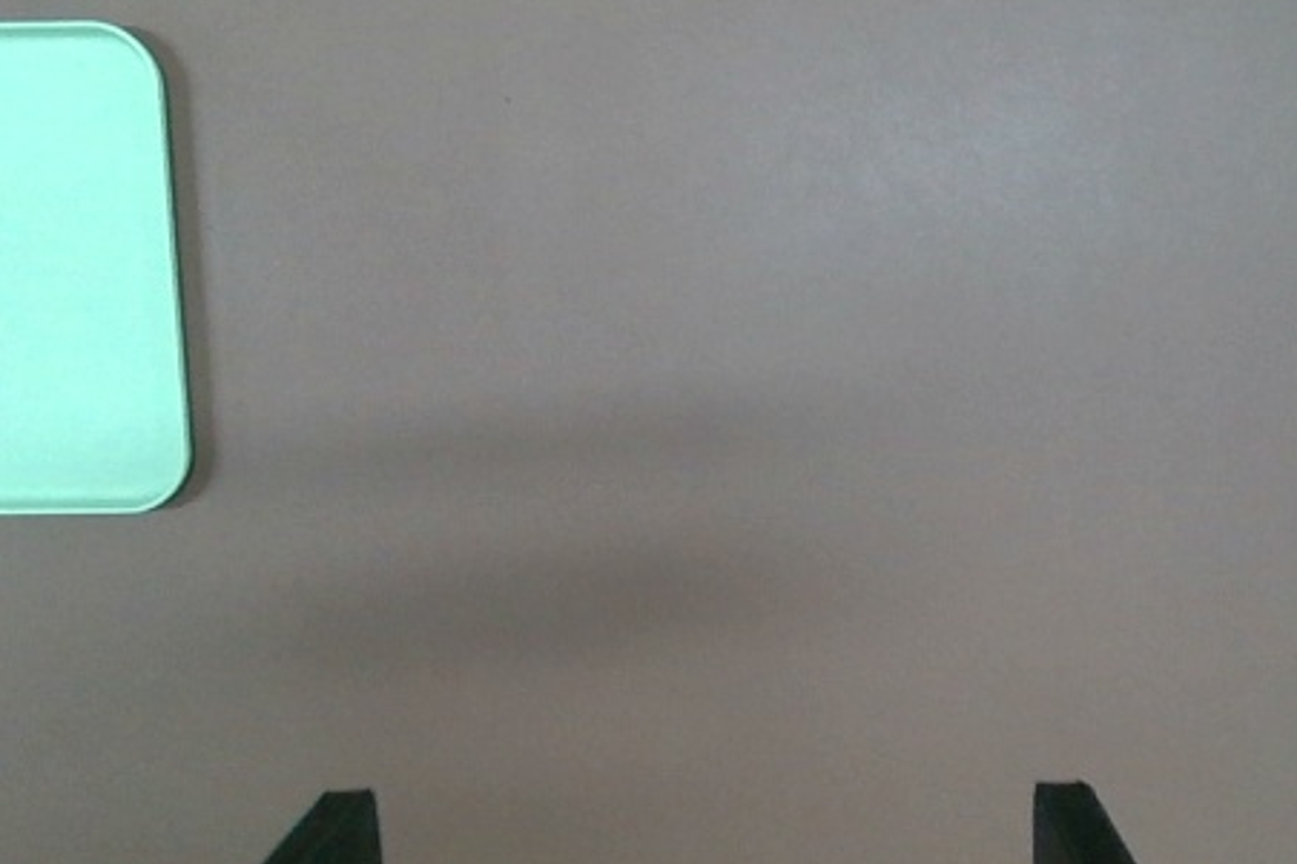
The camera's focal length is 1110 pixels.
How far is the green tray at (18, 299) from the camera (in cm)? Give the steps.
Real size ≈ 26.7 cm
Edges: (22, 24), (22, 512)
Size in pixels = 512 - 24 = 488 px
Distance from the camera = focal length · real size / size in pixels = 1110 · 26.7 / 488 = 60.7 cm
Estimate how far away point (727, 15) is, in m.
0.591
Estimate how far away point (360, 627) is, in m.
0.633
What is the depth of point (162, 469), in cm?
61.7
